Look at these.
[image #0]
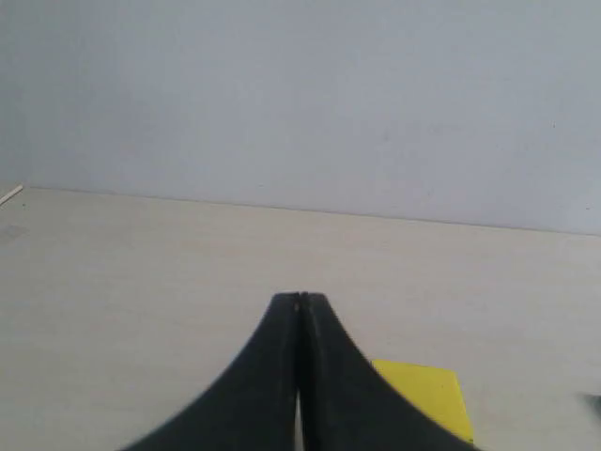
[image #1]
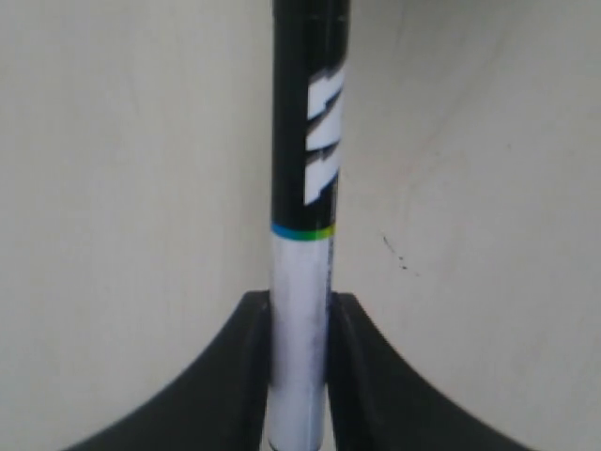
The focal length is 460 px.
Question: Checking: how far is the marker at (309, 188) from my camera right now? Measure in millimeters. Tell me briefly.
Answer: I'd estimate 90 millimeters.

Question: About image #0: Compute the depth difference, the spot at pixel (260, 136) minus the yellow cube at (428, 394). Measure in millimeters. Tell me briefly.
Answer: Looks like 358 millimeters.

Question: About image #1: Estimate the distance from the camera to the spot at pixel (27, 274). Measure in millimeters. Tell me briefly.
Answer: The camera is 201 millimeters from the spot at pixel (27, 274).

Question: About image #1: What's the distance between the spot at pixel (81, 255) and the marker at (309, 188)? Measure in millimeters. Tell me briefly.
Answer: approx 140 millimeters

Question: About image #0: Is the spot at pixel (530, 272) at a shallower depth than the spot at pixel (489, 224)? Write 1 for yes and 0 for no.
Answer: 1

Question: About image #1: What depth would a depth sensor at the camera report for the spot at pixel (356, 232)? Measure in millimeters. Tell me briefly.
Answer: About 175 millimeters.

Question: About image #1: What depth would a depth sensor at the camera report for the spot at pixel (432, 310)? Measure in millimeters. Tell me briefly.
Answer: About 191 millimeters.

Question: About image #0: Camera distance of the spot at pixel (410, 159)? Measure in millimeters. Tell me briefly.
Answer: The camera is 678 millimeters from the spot at pixel (410, 159).

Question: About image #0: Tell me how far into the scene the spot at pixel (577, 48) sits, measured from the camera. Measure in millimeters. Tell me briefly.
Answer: It's roughly 601 millimeters from the lens.

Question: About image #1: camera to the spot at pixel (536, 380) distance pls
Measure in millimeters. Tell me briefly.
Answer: Approximately 206 millimeters.

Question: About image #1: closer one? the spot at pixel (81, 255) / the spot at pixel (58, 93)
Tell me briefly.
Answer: The spot at pixel (58, 93), by the look of it.

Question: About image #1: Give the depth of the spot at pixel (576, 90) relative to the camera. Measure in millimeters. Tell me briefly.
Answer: That's 143 millimeters.

